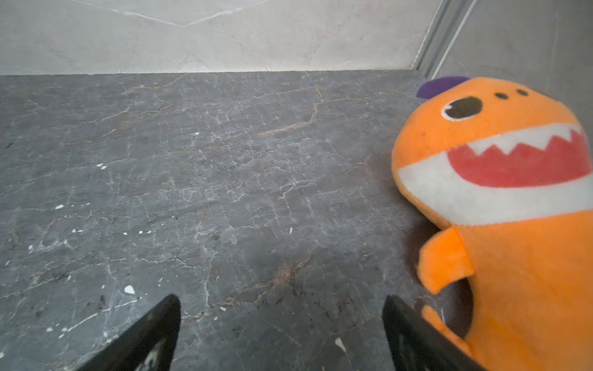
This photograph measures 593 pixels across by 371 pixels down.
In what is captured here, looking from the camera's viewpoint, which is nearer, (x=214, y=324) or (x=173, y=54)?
(x=214, y=324)

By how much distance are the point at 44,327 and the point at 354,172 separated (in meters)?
0.284

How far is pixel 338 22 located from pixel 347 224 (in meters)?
0.337

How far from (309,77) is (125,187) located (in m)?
0.311

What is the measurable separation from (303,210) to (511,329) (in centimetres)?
15.3

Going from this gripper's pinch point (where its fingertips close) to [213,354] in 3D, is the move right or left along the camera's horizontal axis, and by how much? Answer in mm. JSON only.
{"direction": "left", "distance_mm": 45}

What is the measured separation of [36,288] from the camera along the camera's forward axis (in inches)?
6.35

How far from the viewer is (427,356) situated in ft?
0.219

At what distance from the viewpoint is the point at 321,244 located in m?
0.184

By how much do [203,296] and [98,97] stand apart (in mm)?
343

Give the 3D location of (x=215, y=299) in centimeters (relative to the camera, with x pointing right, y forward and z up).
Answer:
(-5.2, 15.8, -8.1)

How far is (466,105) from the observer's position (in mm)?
156

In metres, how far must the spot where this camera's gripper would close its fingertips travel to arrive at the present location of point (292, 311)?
0.070

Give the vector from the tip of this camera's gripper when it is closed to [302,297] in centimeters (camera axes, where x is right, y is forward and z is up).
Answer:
(1.6, 6.5, -3.0)

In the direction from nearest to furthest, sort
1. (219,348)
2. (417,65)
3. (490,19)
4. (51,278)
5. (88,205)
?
(219,348) < (51,278) < (88,205) < (490,19) < (417,65)

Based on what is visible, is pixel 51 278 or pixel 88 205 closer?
pixel 51 278

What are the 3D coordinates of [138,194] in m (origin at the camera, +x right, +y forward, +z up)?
(-0.148, 0.214, -0.009)

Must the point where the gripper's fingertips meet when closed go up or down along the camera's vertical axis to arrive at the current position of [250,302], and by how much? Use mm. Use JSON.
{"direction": "down", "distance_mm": 32}

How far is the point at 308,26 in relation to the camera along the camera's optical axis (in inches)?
14.01

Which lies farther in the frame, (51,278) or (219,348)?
(51,278)

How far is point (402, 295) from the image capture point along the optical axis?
0.527 ft

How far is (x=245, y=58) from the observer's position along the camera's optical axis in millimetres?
383

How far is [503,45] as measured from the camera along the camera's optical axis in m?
0.294

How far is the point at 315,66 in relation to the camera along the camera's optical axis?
400 mm

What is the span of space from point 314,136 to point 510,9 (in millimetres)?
317

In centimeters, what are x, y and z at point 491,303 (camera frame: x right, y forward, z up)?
(13.7, 13.7, -7.2)

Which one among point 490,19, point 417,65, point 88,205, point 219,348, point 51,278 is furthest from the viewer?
point 417,65
